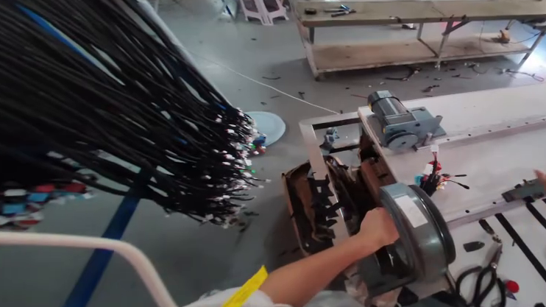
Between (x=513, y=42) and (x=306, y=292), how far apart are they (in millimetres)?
3493

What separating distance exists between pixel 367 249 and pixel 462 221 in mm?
277

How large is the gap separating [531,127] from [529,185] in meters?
0.374

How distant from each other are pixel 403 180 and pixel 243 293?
466mm

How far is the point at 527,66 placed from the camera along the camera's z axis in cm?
159.9

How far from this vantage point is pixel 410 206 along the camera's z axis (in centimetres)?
34.2

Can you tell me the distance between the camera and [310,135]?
0.780 metres

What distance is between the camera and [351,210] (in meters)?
0.919

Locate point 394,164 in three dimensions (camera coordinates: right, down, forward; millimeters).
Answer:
(302, 47, 584)

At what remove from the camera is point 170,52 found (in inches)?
43.52

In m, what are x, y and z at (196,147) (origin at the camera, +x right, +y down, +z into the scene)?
(-0.268, -0.037, 1.198)

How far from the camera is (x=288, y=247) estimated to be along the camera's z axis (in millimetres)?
1494

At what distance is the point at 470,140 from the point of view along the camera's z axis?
21.63 inches

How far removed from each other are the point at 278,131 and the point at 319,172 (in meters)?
1.335

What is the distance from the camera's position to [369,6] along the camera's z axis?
4.692 ft

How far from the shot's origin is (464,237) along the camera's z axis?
42.3cm

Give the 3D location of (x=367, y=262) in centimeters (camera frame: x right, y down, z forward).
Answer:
(17.7, 30.0, 47.5)

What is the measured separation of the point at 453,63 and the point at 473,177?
2320 millimetres
